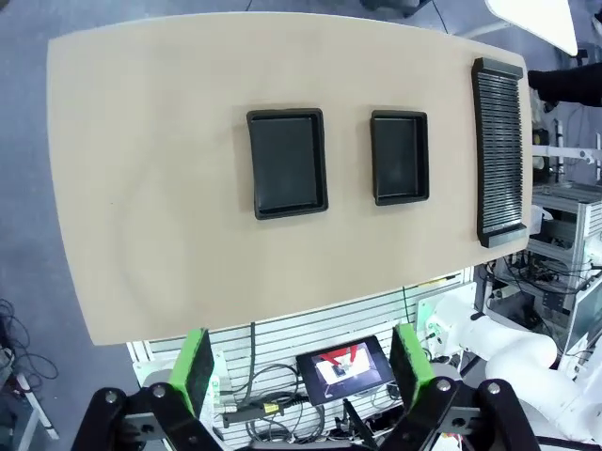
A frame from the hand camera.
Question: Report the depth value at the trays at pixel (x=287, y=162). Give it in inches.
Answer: 24.3 inches

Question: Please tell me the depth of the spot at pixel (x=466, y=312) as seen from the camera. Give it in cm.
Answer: 90.9 centimetres

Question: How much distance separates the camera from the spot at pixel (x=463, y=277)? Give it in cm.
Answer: 101.4 centimetres

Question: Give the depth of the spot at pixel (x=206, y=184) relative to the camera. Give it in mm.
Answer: 581 millimetres

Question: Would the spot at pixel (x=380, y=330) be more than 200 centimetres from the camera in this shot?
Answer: Nope

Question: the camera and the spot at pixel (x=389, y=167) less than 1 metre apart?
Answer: Yep

